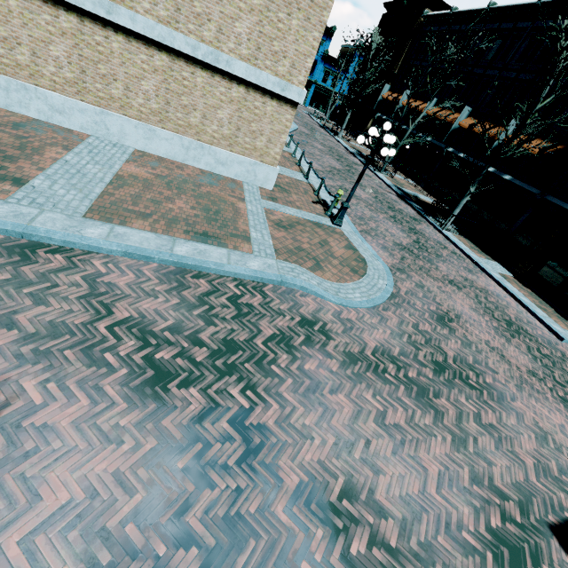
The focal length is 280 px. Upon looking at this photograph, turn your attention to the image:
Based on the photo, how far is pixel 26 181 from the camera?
6.21 metres

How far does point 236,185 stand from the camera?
409 inches

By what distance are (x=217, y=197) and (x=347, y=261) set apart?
463cm

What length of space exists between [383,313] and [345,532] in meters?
5.07

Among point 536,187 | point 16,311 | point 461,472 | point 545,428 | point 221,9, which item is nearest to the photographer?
point 16,311

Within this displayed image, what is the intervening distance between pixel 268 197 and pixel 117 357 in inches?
317

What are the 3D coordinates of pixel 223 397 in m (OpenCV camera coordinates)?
(-0.90, 1.68, 4.21)

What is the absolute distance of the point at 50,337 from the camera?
396 cm

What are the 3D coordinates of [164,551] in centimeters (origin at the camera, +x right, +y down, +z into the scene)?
(-117, 263, 279)

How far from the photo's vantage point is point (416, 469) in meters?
4.46

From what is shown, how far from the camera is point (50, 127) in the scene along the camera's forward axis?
8594mm

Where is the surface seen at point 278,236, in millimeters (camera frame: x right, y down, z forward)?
(-173, -1422, 8508)

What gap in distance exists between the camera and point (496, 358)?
7.93 metres

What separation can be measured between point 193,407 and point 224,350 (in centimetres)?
111

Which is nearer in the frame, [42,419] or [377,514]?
[42,419]

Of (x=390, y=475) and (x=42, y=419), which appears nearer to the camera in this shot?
(x=42, y=419)

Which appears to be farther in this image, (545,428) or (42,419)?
(545,428)

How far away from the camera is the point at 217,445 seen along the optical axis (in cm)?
369

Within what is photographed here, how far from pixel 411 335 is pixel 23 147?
10969 millimetres

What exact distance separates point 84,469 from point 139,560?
1059 mm

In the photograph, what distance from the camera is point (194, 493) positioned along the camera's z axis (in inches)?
127

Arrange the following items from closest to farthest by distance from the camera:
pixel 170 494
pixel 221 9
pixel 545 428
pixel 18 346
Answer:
1. pixel 170 494
2. pixel 18 346
3. pixel 545 428
4. pixel 221 9

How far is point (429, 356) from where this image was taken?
271 inches
